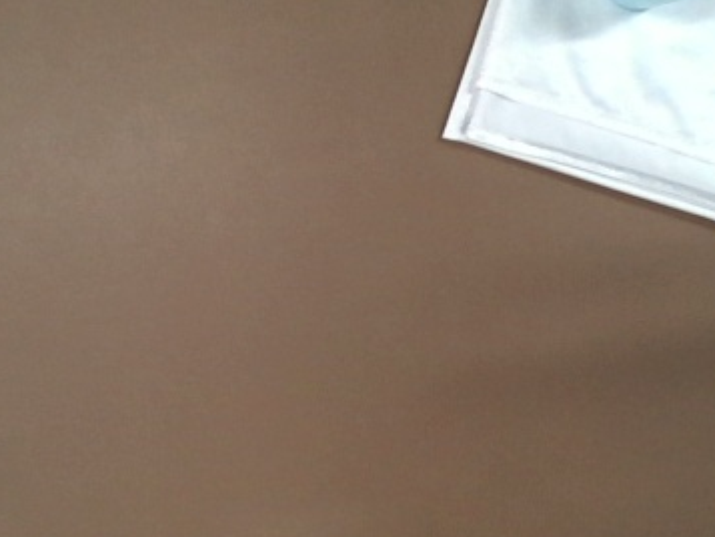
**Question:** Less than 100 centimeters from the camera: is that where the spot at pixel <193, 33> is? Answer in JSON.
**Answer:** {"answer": true}

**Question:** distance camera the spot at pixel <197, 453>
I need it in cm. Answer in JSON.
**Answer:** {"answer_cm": 61.7}

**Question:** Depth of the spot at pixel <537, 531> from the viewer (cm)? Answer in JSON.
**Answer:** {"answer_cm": 62.2}

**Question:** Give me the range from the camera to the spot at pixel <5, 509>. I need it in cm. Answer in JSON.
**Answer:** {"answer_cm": 62.1}

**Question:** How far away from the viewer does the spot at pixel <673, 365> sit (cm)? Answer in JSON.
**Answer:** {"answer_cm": 60.8}

